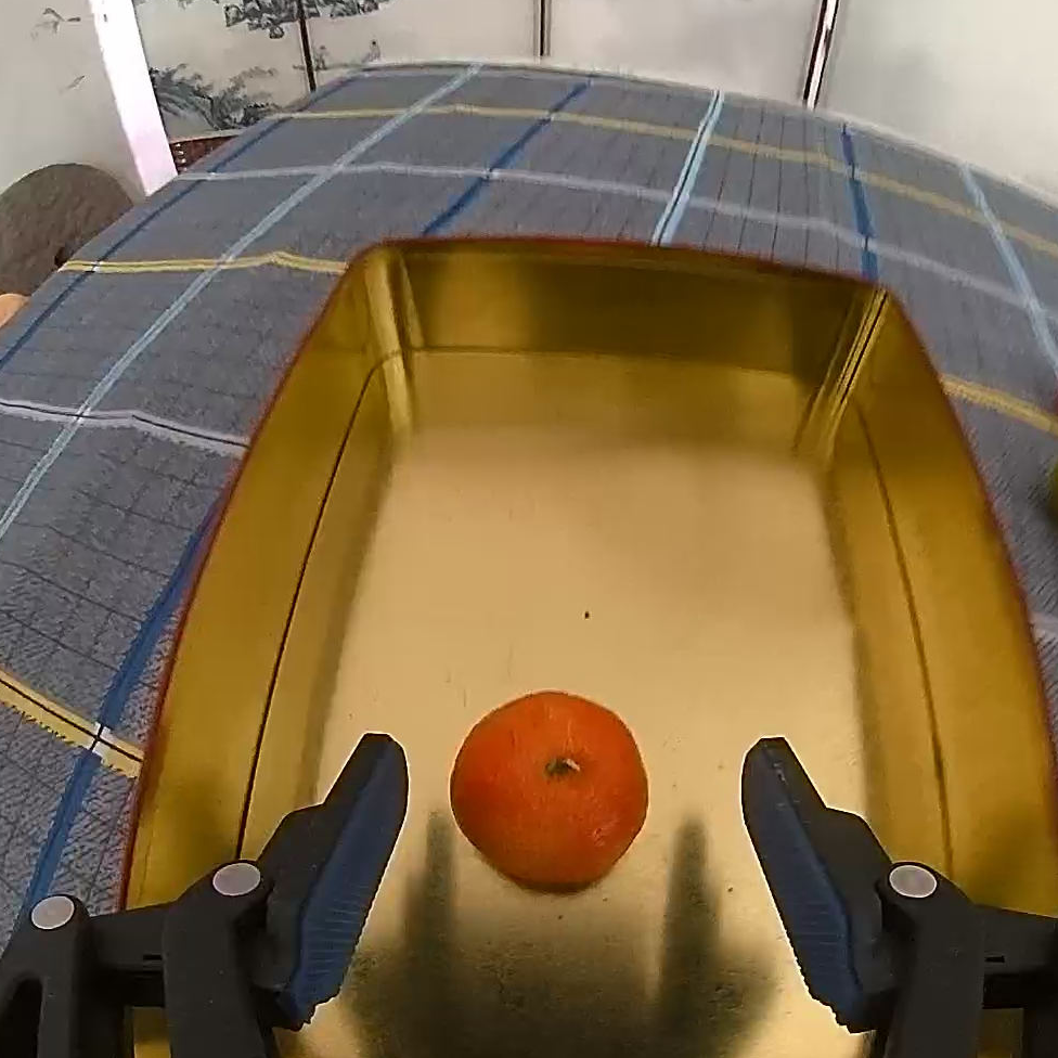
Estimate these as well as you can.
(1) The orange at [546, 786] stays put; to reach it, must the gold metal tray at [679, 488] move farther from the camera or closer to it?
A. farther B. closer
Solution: B
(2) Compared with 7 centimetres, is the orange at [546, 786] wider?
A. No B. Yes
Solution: A
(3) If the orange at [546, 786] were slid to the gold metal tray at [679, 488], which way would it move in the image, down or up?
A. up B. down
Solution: A
